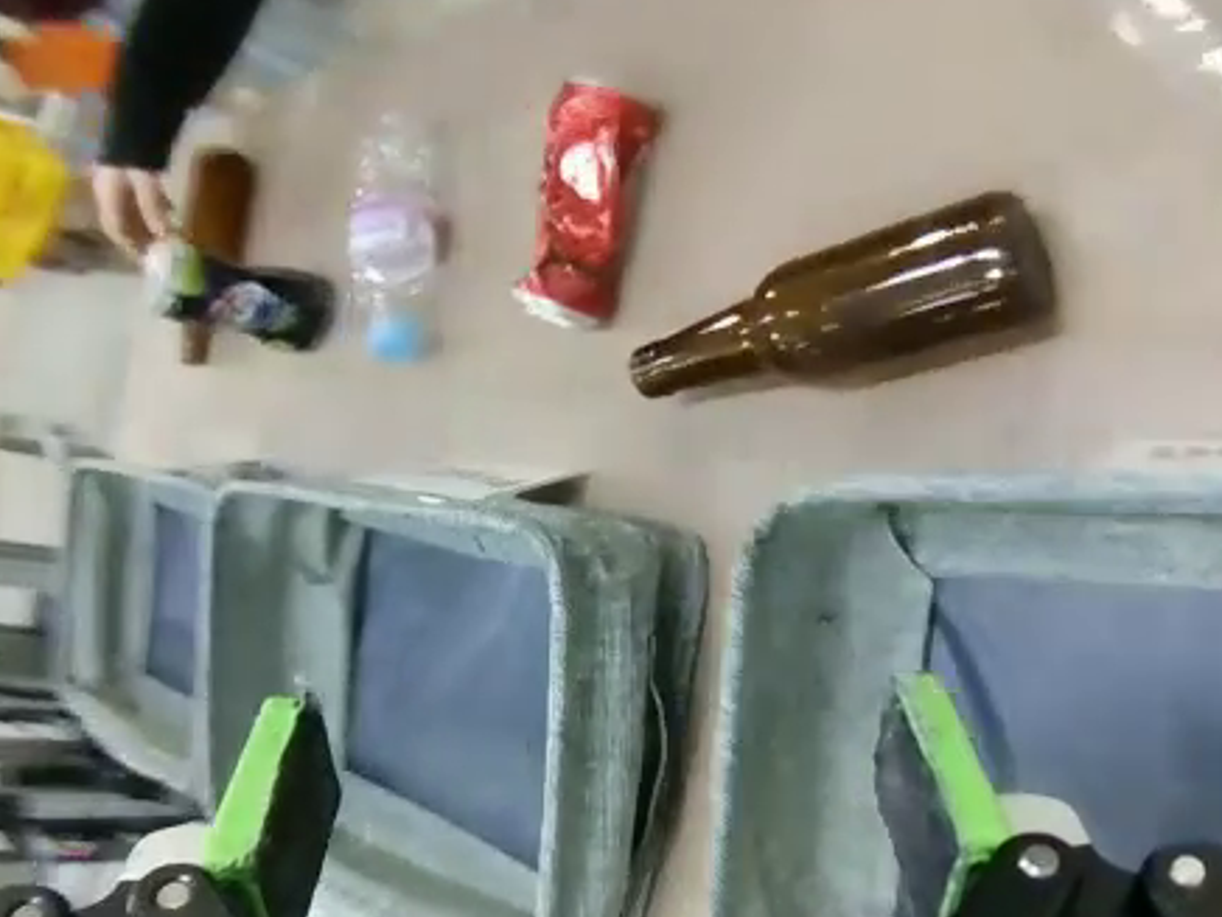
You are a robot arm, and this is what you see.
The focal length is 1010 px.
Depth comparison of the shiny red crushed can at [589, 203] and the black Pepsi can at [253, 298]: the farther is the black Pepsi can.
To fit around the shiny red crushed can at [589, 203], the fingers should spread 5 cm.
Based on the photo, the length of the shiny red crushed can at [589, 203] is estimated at 13 cm.
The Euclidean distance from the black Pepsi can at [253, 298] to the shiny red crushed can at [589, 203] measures 30 cm.
